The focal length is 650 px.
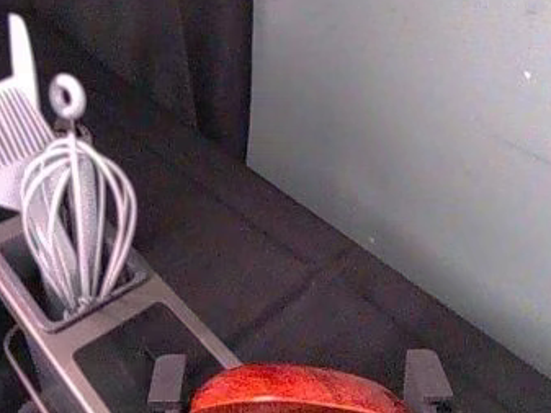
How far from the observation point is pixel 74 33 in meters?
0.872

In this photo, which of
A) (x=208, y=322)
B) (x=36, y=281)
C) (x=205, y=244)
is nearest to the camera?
(x=36, y=281)

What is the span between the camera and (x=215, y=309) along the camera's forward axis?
1.611 ft

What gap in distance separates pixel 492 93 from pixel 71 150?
1.956ft

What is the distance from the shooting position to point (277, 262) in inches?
20.64

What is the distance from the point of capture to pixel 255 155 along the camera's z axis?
3.676 ft

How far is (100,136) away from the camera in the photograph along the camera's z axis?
63.2 cm

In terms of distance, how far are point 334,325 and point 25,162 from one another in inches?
11.25

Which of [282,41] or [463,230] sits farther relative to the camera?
[282,41]

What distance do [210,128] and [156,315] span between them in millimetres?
768

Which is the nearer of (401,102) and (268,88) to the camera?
(401,102)

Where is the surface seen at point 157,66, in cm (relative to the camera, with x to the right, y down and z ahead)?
(-17.8, -21.3, 95.2)

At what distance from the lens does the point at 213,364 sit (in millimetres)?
271

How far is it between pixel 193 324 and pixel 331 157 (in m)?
0.720

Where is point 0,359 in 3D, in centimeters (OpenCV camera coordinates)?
(-18.8, 10.5, 44.4)

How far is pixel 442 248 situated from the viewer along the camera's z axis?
2.985 feet

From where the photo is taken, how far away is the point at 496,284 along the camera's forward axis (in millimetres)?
871

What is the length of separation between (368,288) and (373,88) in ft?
1.344

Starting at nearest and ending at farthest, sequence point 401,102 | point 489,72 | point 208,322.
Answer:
point 208,322 → point 489,72 → point 401,102

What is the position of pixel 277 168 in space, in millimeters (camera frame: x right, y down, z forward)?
(2, -65, 1095)

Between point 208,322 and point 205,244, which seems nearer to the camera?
point 208,322

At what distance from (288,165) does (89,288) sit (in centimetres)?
79.3

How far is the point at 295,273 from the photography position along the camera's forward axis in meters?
0.516
